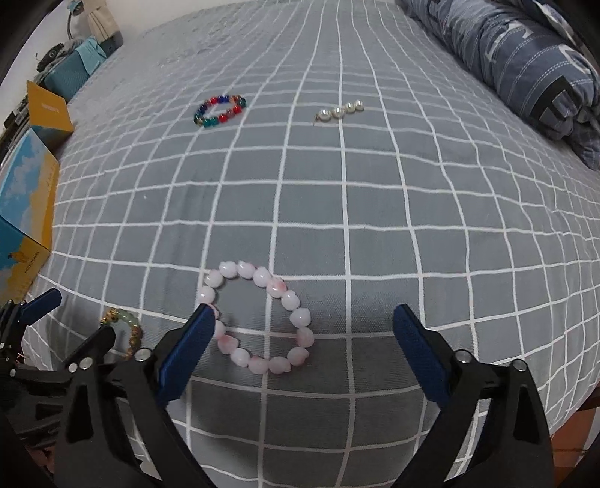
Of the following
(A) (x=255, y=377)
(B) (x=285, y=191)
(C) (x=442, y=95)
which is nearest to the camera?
(A) (x=255, y=377)

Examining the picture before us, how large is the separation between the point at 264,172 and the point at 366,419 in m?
0.189

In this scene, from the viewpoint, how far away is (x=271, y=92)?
0.236m

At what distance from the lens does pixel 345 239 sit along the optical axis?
6.13 inches

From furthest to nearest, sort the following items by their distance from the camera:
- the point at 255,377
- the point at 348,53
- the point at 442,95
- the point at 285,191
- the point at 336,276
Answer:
the point at 348,53 → the point at 442,95 → the point at 285,191 → the point at 336,276 → the point at 255,377

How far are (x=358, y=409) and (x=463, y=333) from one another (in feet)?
0.291

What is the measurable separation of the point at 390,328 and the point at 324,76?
0.315 metres

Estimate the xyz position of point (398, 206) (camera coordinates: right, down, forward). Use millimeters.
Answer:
(70, -29, 164)

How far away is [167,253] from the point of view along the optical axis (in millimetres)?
152

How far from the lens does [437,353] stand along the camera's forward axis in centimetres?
6.8

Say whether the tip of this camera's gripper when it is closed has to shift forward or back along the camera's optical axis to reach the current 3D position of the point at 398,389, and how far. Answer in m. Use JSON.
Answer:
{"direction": "back", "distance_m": 0.020}

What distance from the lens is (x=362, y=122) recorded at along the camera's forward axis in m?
0.203

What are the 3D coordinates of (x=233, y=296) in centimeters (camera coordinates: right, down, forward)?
(-4.7, 3.4, 14.1)

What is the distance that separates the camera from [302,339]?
4.91 inches

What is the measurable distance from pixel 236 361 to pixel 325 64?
39.6cm

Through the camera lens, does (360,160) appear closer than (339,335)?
No

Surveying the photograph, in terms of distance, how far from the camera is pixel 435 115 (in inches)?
8.28

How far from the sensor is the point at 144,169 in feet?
0.616

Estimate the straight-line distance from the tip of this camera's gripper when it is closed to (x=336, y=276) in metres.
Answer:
0.029

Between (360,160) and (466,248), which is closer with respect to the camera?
(466,248)

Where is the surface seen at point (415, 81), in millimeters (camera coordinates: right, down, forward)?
(169, -252, 261)

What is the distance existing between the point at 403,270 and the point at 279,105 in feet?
0.682

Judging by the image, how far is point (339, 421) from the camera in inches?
4.00

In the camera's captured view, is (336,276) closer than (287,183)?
Yes

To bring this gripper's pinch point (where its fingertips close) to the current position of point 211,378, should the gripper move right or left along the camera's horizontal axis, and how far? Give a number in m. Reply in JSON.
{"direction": "left", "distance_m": 0.059}

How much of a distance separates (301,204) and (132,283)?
0.481ft

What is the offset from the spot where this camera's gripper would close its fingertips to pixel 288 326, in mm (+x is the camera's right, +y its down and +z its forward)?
(-12, 13, 4)
